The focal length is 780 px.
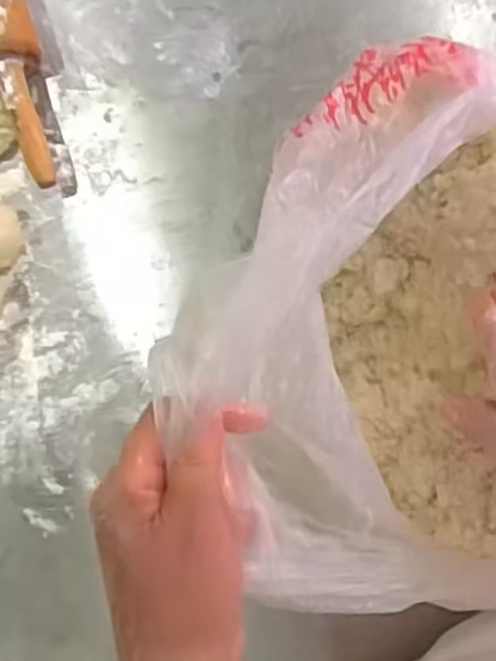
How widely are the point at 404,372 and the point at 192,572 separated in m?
0.218

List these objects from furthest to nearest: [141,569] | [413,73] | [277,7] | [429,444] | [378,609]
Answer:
[277,7]
[429,444]
[413,73]
[378,609]
[141,569]

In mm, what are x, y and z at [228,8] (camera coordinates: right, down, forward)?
(-14, -235, 569)

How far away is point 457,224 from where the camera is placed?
455 millimetres

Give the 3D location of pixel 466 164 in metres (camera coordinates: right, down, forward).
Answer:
(0.126, -0.095, 0.440)

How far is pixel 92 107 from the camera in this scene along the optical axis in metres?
0.582

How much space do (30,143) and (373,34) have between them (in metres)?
0.259

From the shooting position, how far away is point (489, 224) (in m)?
0.447

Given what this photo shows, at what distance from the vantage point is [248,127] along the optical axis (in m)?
0.569

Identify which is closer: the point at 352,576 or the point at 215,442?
the point at 215,442

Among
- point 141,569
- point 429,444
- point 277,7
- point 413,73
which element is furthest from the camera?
point 277,7

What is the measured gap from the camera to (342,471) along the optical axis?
376 mm

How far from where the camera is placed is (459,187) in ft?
1.457

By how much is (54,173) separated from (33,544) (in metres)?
0.271

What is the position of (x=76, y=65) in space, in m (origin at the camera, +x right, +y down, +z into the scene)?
(-0.126, -0.197, 0.585)

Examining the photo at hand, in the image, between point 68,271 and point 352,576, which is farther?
point 68,271

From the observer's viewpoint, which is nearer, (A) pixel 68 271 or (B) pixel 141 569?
(B) pixel 141 569

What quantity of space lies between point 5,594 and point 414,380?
343mm

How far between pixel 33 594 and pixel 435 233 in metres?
0.391

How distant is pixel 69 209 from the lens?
582 mm

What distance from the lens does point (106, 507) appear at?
330 millimetres

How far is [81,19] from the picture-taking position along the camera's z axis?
0.585 m

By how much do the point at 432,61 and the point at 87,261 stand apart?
0.291 metres
